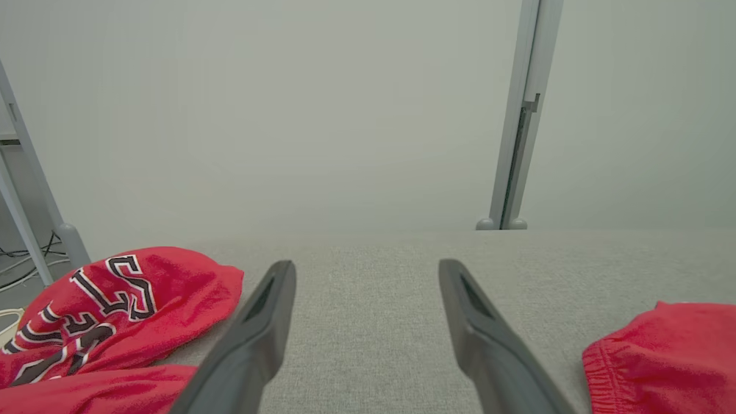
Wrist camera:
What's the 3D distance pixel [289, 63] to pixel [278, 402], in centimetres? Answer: Approx. 60.1 cm.
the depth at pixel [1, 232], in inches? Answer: Approx. 56.5 in.
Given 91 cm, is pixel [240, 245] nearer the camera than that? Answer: Yes.
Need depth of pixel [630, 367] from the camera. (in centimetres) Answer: Approx. 20.5 cm.
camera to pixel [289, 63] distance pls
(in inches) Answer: Approx. 26.8 in.
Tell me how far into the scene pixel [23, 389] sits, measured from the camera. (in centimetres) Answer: Approx. 17.9 cm.
